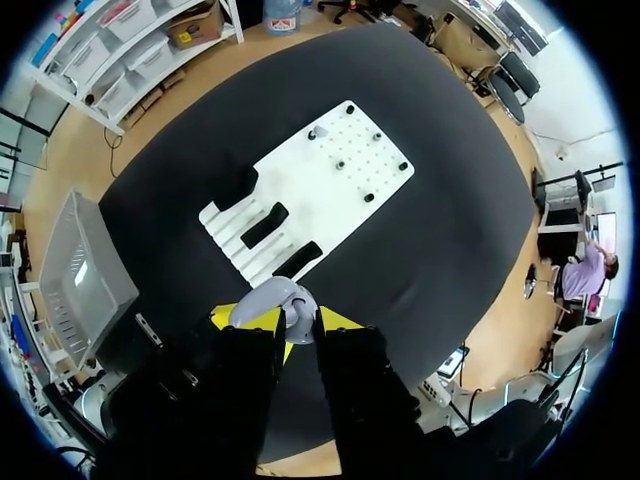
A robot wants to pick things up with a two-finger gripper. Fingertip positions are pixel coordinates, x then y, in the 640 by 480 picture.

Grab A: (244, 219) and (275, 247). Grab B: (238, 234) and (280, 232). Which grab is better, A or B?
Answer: A

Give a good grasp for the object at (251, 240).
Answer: [[256, 215], [277, 240]]

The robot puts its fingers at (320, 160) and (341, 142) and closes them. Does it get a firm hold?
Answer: No

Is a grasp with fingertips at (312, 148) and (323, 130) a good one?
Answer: Yes

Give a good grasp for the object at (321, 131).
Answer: [[302, 151], [331, 125]]

